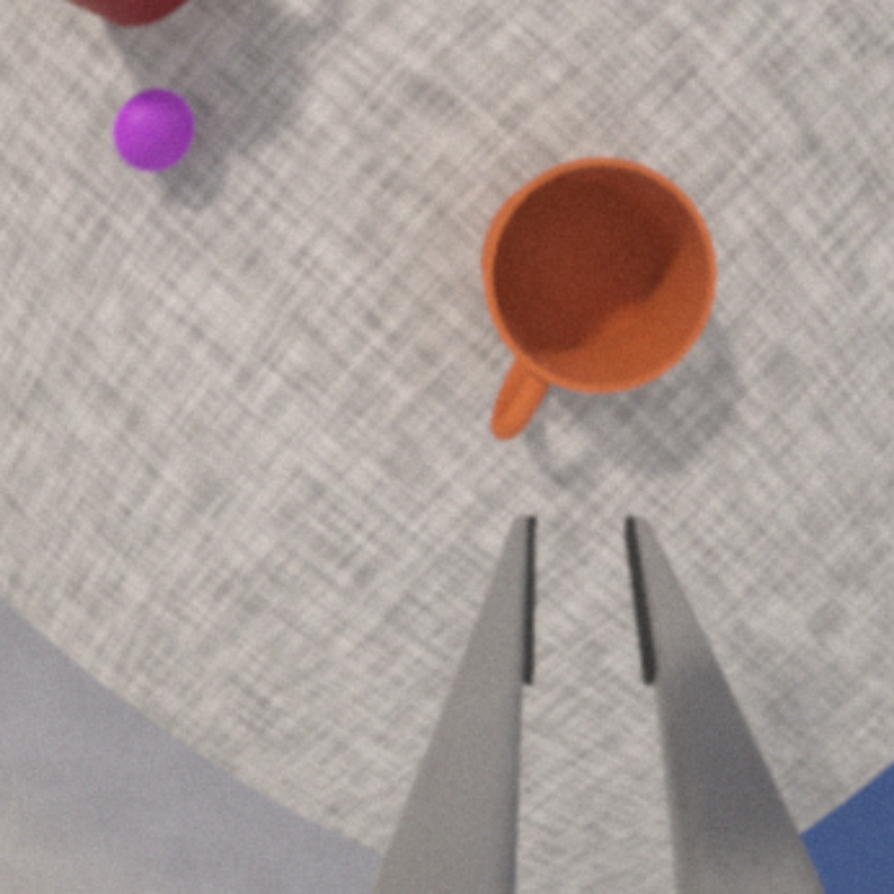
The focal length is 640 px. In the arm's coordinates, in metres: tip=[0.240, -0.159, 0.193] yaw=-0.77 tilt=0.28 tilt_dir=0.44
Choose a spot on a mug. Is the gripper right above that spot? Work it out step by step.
Mug: pixel (592, 282)
Where the gripper would land: (531, 385)
Offset right in the picture: about 0.034 m
Offset up in the picture: about 0.033 m
Picture right, in the arm's axes = (cos(yaw), sin(yaw)) = (cos(-0.77), sin(-0.77)) = (0.718, -0.696)
Picture up, in the arm's axes = (-sin(yaw), cos(yaw)) = (0.696, 0.718)
Move = offset right * picture right + offset up * picture up = 0.034 * (0.718, -0.696) + 0.033 * (0.696, 0.718) = (0.047, 0.000) m
New position = tip + move = (0.240, -0.159) + (0.047, 0.000) = (0.287, -0.159) m
Distance to move = sqrt(0.047^2 + 0.000^2) = 0.047 m
Lined up (within 0.02 m)? 0.047 >= 0.02, so no
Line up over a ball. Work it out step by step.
Ball: pixel (153, 130)
Where the gripper would land: (531, 385)
Offset right in the picture: about -0.162 m
Offset up in the picture: about 0.109 m
Picture right, in the arm's axes = (cos(yaw), sin(yaw)) = (cos(-0.77), sin(-0.77)) = (0.718, -0.696)
Picture up, in the arm's axes = (-sin(yaw), cos(yaw)) = (0.696, 0.718)
Move = offset right * picture right + offset up * picture up = -0.162 * (0.718, -0.696) + 0.109 * (0.696, 0.718) = (-0.040, 0.191) m
New position = tip + move = (0.240, -0.159) + (-0.040, 0.191) = (0.200, 0.032) m
Distance to move = sqrt((-0.040)^2 + 0.191^2) = 0.195 m
Already lined up (within 0.02 m)? 0.195 >= 0.02, so no
